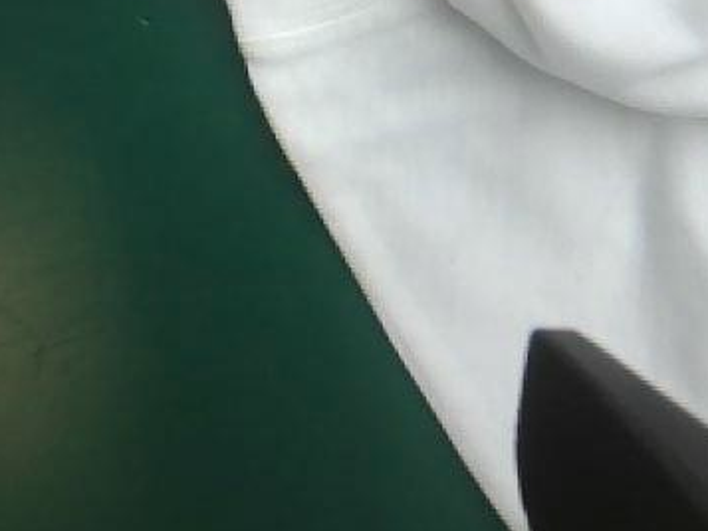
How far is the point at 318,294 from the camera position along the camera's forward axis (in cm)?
24.2

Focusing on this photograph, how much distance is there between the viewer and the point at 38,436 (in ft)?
0.82

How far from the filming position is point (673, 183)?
230 mm

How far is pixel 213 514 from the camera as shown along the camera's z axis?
25.3 cm

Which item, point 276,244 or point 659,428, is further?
point 276,244

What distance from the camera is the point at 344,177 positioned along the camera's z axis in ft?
0.76

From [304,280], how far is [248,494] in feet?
0.18

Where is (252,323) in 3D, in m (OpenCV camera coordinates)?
(-0.025, 0.014, 0.244)

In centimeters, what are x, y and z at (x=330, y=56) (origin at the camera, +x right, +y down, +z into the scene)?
(-0.5, -4.9, 22.8)

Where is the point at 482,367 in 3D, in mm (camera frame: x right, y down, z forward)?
(30, 24, 242)

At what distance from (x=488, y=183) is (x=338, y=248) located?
0.04m

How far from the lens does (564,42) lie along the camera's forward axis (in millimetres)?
202

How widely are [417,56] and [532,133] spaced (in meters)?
0.03

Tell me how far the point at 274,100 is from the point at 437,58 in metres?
0.04

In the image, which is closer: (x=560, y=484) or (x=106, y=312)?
(x=560, y=484)

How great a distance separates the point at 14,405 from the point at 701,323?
165 millimetres

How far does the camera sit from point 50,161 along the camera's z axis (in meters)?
0.24

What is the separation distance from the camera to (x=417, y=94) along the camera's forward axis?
22.8 centimetres

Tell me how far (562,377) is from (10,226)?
16.9 centimetres

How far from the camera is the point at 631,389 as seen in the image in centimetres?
10.6
